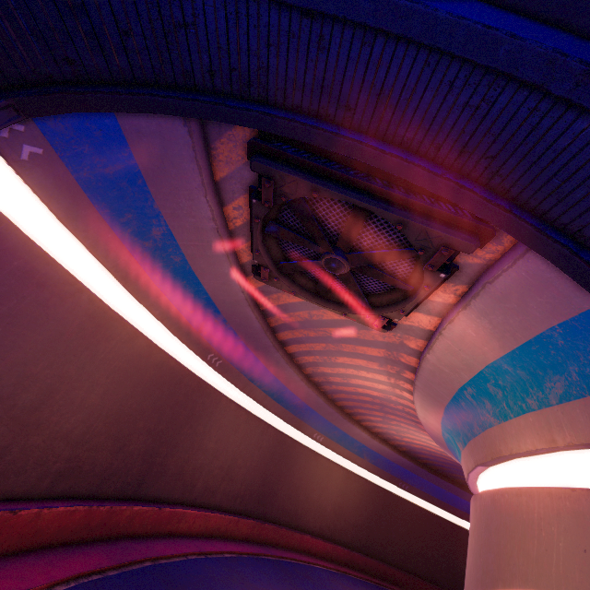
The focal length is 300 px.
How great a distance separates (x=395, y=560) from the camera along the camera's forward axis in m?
31.4

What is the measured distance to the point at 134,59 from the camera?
220 inches

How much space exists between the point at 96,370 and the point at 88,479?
4.88 m

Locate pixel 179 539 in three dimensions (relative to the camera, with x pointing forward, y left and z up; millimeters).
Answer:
(16141, 6330, -13392)

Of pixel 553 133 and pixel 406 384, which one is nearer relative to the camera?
pixel 553 133

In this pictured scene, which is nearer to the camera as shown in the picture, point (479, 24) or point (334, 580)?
point (479, 24)

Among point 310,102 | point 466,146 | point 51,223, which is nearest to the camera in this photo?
point 466,146

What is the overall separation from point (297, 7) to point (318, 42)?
1.85 feet

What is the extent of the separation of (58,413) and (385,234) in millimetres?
12055

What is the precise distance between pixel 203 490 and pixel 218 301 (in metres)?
13.2

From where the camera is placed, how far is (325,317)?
47.2 feet

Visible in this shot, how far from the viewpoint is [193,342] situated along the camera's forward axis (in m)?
15.2

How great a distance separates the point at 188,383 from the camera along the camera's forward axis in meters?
16.2

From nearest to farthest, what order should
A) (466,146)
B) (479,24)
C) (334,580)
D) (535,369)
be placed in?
(479,24) → (466,146) → (535,369) → (334,580)

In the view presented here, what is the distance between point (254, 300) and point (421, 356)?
312 inches

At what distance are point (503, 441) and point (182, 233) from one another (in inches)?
490

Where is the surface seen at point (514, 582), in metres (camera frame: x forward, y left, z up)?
(7.77, -5.79, -7.57)

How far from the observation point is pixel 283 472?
2531 cm

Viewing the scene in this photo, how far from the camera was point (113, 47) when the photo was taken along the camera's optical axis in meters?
5.40

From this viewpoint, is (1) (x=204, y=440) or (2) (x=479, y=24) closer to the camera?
(2) (x=479, y=24)

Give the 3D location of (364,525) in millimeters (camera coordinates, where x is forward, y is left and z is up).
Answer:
(30891, -7288, -24085)

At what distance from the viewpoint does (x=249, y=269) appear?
12594mm

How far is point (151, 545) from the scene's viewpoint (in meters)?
14.0
